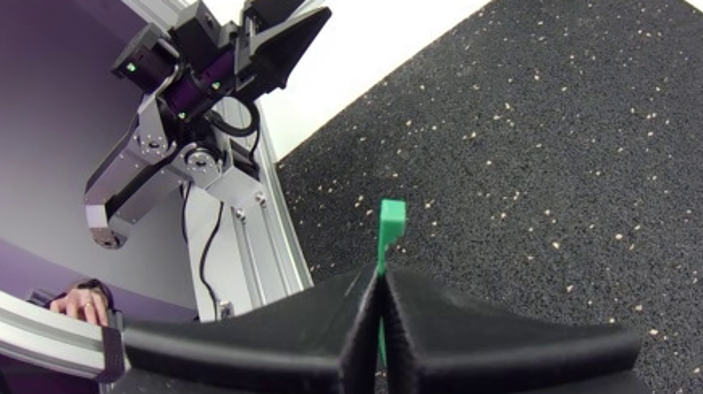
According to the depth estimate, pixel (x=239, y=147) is 50.0 cm from the camera.
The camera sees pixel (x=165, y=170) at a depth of 42.1 cm.
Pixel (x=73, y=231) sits 125.6 cm from the camera.
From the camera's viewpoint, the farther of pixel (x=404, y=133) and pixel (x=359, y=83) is pixel (x=359, y=83).
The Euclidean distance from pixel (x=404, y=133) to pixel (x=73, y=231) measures 154.0 cm.
